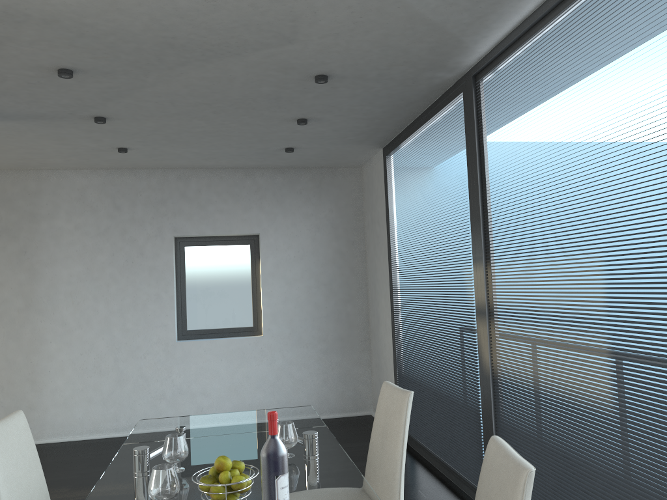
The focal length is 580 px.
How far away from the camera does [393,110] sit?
433cm

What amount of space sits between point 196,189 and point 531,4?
13.6ft

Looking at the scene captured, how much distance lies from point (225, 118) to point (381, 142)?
1580mm

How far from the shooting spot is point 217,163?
5858 millimetres

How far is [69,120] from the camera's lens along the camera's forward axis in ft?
13.9

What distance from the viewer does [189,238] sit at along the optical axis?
6229 millimetres

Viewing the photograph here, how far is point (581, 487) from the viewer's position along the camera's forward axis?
8.42 feet

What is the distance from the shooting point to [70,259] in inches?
229

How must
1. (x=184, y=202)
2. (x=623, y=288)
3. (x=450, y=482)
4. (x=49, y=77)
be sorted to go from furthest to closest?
(x=184, y=202) > (x=450, y=482) > (x=49, y=77) > (x=623, y=288)

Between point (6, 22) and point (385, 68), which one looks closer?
point (6, 22)

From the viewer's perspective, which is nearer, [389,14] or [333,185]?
[389,14]

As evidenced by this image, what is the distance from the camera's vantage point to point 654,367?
6.99 ft

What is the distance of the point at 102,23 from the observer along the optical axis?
274 centimetres

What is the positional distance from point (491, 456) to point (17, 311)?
17.8ft

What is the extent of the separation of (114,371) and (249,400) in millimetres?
1382

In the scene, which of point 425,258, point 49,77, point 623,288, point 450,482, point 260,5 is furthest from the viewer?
point 425,258

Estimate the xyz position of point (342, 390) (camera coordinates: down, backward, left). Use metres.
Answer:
(1.51, -6.22, -0.10)

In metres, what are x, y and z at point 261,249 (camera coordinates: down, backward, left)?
(-0.01, -6.16, 0.77)

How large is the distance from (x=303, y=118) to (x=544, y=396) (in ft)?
8.73

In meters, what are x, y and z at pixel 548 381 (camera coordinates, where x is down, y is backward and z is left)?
(0.65, -2.85, -1.06)

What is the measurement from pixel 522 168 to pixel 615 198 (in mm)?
794

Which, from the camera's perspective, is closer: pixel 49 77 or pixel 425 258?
pixel 49 77

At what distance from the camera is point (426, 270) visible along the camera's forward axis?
14.7 feet
